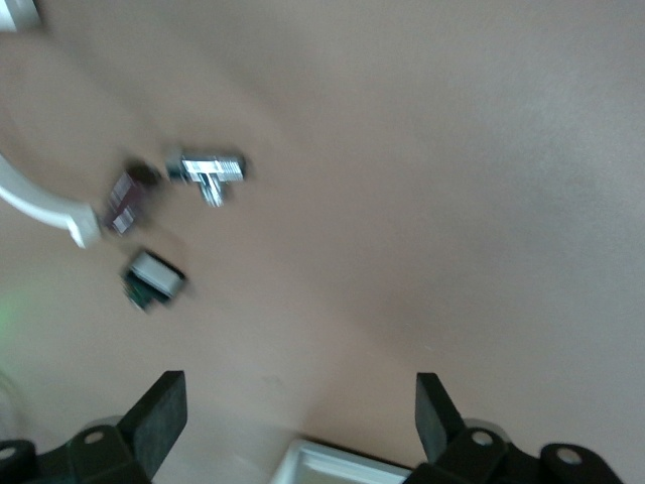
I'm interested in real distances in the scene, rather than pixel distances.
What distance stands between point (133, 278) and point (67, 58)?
0.181 m

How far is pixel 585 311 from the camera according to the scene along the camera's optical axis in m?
0.343

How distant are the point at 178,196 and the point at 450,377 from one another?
32.6cm

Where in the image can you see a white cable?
[41, 206]

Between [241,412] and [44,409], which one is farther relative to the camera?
[44,409]

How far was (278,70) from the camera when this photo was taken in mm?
265

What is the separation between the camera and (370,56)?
0.254 metres

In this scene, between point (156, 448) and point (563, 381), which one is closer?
point (156, 448)

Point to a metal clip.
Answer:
(211, 171)

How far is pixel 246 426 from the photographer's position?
1.681ft

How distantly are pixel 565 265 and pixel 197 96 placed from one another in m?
0.320

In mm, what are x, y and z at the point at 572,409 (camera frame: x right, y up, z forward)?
(266, -176, 417)

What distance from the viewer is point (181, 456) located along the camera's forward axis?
22.62 inches

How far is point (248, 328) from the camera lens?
16.09 inches

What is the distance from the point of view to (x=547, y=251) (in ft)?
1.036

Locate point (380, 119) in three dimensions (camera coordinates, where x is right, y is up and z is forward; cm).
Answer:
(3.9, 8.9, 27.5)

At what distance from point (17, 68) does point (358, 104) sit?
0.254 meters

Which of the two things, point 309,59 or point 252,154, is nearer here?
point 309,59

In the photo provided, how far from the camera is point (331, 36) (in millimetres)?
251
